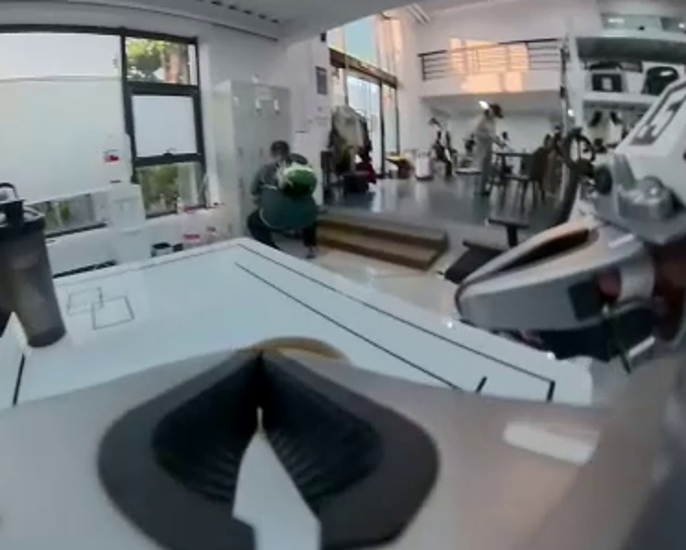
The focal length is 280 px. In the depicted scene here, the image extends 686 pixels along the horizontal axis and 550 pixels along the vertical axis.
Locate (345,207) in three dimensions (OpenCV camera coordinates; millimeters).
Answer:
(59, -902, 3766)

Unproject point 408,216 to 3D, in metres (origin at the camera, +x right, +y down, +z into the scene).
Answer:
(0.777, -0.653, 3.298)

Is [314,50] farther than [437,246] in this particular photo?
Yes

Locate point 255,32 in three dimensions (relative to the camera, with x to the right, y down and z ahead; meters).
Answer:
(-0.931, -3.097, 2.579)

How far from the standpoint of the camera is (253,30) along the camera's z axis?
2.54m

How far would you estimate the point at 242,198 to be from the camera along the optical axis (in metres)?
2.80

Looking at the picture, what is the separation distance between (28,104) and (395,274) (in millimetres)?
3871

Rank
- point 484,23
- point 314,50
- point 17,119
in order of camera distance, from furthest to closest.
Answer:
point 484,23 > point 314,50 > point 17,119

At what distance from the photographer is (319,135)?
4.15 meters

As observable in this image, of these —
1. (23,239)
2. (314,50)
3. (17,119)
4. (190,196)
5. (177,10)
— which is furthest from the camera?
(314,50)

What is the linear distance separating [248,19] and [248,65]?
629mm

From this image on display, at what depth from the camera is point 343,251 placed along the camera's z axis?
9.998 ft

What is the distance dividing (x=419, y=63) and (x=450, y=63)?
786 millimetres

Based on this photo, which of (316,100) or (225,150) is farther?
(316,100)

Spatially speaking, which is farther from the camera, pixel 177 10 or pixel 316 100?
pixel 316 100

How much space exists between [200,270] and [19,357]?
1.270 ft

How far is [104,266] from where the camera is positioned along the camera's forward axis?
82.35 inches

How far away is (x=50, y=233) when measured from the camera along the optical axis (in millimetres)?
1778

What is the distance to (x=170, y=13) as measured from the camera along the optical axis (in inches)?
68.29

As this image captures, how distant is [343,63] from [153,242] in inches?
187.08

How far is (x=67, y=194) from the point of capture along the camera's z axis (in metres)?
1.78

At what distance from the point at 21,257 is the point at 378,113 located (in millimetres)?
6616

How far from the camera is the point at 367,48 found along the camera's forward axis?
493.5 centimetres
